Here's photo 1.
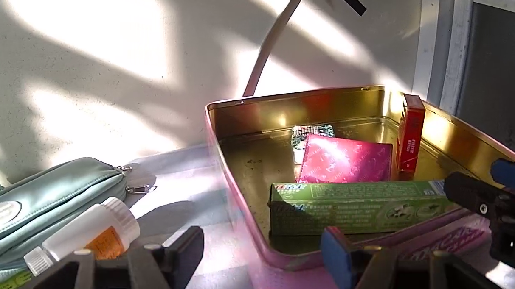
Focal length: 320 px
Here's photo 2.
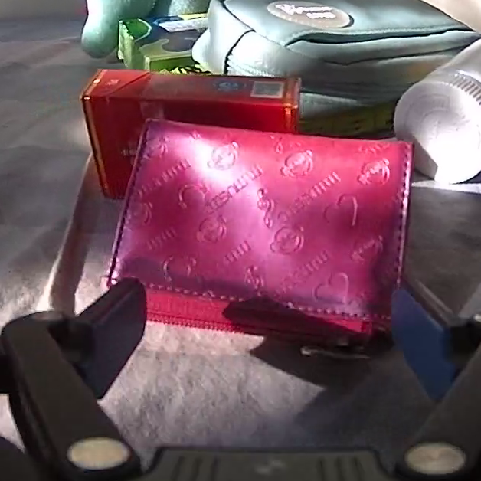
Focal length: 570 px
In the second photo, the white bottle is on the right.
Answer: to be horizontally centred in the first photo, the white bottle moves right.
